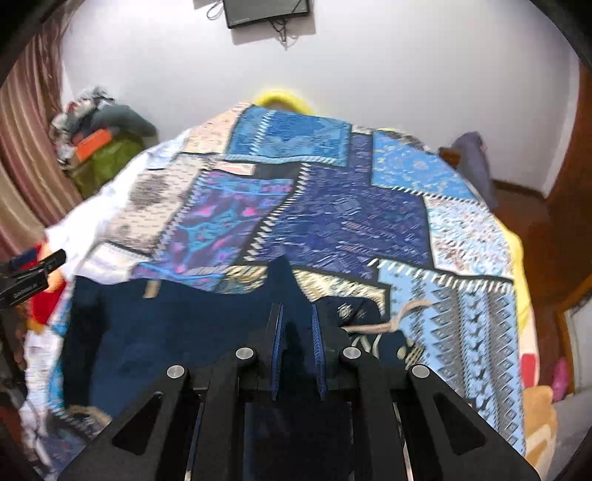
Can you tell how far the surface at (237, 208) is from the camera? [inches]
14.9 inches from the camera.
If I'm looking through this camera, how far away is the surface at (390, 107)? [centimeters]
The camera is 96.7 centimeters from the surface at (390, 107).
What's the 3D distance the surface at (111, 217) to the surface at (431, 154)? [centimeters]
About 75.4 centimeters apart.
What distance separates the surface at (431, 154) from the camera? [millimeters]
Looks like 391 millimeters.
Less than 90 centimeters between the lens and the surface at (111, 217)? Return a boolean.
True
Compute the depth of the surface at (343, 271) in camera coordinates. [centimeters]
Looks like 21.3 centimeters.
